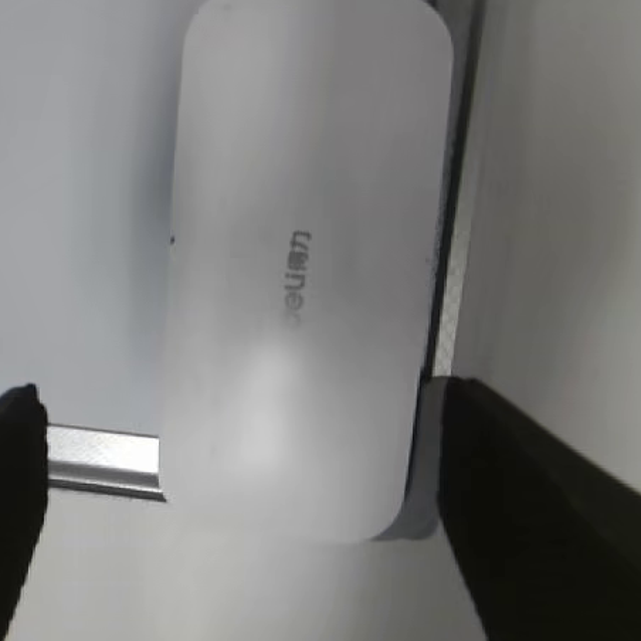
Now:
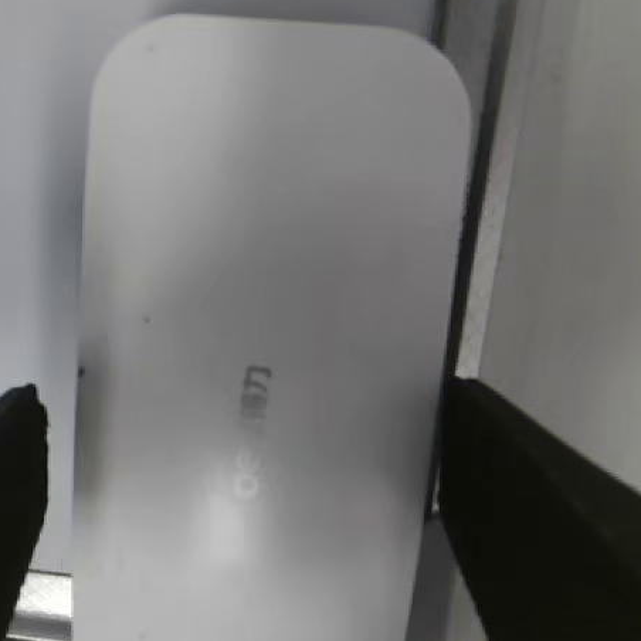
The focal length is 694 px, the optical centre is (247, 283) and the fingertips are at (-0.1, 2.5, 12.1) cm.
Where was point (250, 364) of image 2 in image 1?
[296, 230]
